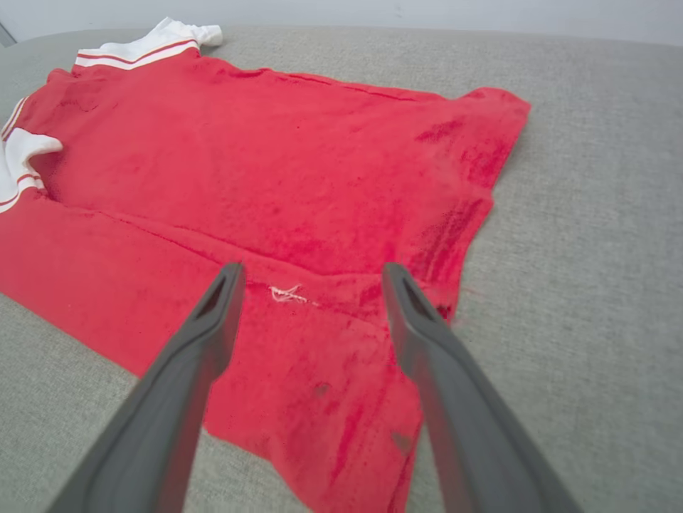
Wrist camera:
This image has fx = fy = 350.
Tell me the distance from the viewpoint to point 1,257. Answer in centimetres.
21.4 centimetres.
distance point 244,378 and point 289,363
Answer in centimetres.
2.2 centimetres.
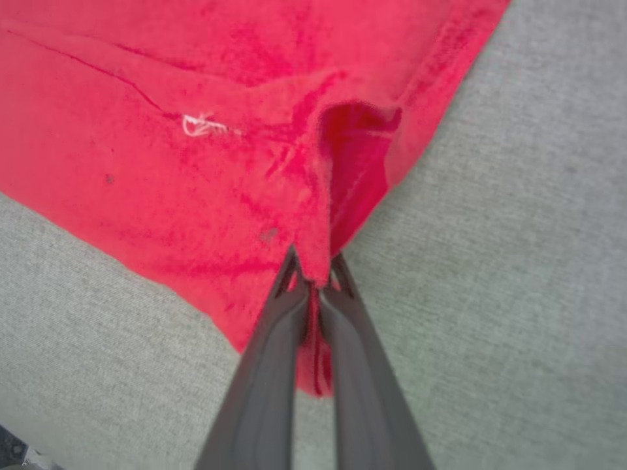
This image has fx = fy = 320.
Tell me the distance from the viewpoint to point 623,327. Answer in centimetres.
11.0 centimetres.
distance point 416,21 and point 187,215
Answer in centimetres.
11.7 centimetres.
